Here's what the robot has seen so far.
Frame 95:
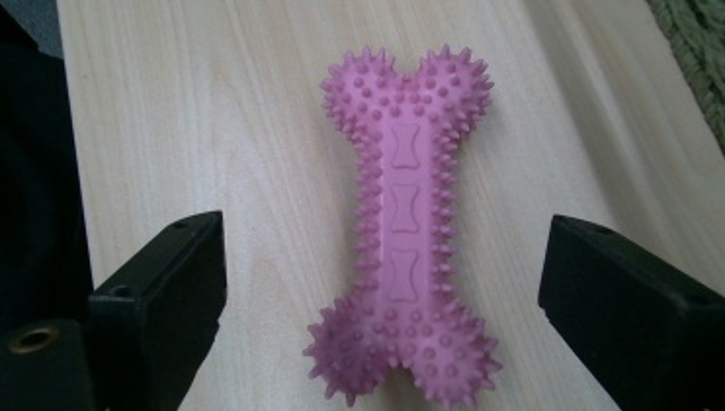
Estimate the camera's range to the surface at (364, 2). Roughly 18.1 centimetres from the viewpoint.
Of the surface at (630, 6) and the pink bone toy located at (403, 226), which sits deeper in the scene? Farther: the surface at (630, 6)
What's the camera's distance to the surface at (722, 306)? It's roughly 6.5 centimetres from the lens.
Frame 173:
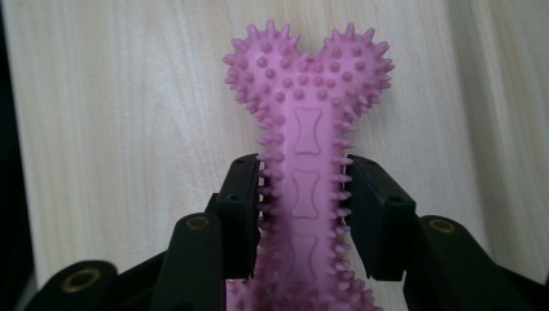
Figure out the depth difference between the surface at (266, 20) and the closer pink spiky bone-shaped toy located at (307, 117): Approximately 4.7 centimetres.
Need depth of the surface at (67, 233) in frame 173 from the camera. 12.7 centimetres or so.
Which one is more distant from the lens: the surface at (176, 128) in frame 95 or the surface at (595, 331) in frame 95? Looks like the surface at (176, 128) in frame 95.
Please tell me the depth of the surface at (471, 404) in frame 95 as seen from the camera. The camera is 12.4 centimetres from the surface at (471, 404) in frame 95.
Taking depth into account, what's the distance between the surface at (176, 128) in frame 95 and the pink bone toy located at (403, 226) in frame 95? Best guess: 10.9 centimetres.
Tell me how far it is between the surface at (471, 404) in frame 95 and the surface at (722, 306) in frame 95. Close to 7.6 centimetres.
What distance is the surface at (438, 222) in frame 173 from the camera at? It's 6.6 centimetres away.
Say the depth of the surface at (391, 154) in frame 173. Roughly 12.1 centimetres from the viewpoint.
